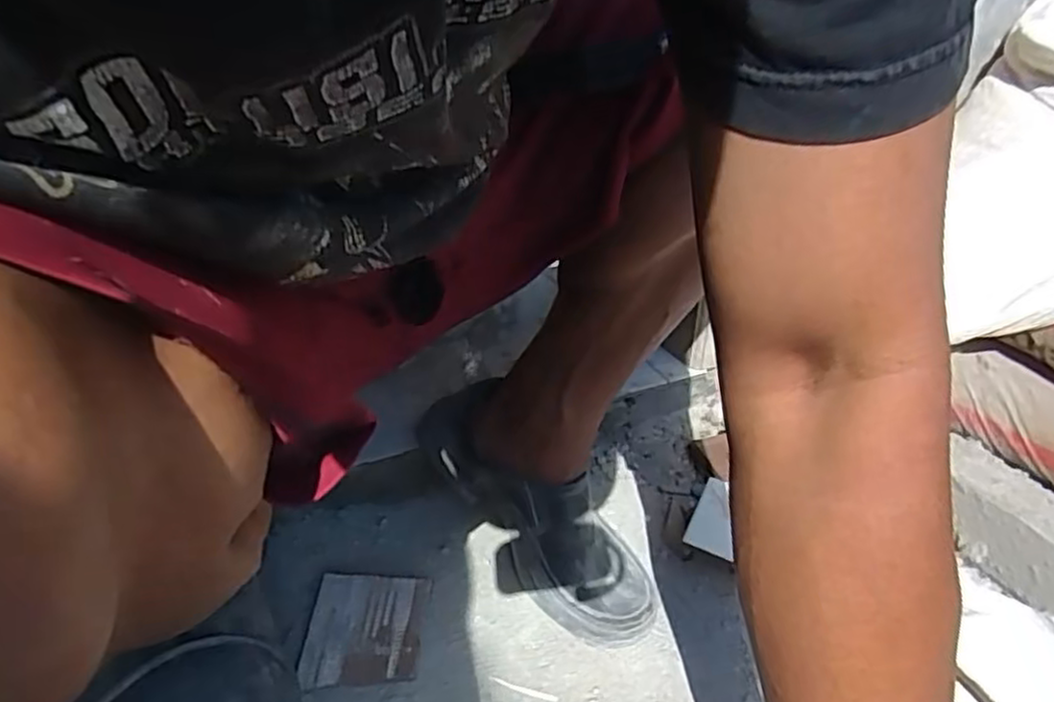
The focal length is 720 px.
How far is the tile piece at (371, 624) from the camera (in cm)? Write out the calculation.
Endpoints: (304, 639), (419, 639)
Actual size ≈ 9.5 cm
Apparent size = 419 − 304 = 115 px
Distance from the camera = focal length × actual size ÷ apparent size = 720 × 9.5 ÷ 115 = 59.5 cm
